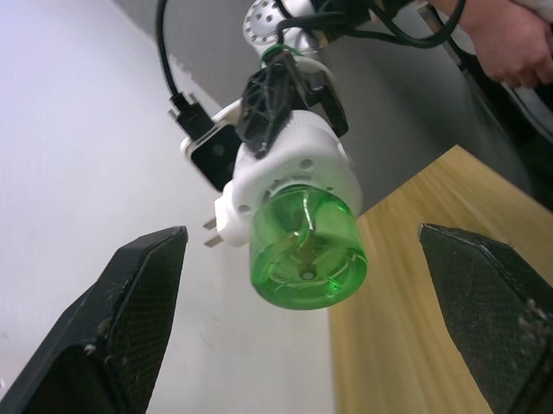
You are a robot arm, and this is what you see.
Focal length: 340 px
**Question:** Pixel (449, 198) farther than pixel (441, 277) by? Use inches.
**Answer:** 15.3 inches

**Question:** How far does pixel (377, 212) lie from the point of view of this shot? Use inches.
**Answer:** 24.0 inches

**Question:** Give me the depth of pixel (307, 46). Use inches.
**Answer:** 10.4 inches

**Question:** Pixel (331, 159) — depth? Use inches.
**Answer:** 5.1 inches

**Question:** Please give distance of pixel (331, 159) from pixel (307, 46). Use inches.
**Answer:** 6.7 inches

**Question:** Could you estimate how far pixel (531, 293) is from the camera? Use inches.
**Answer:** 2.5 inches

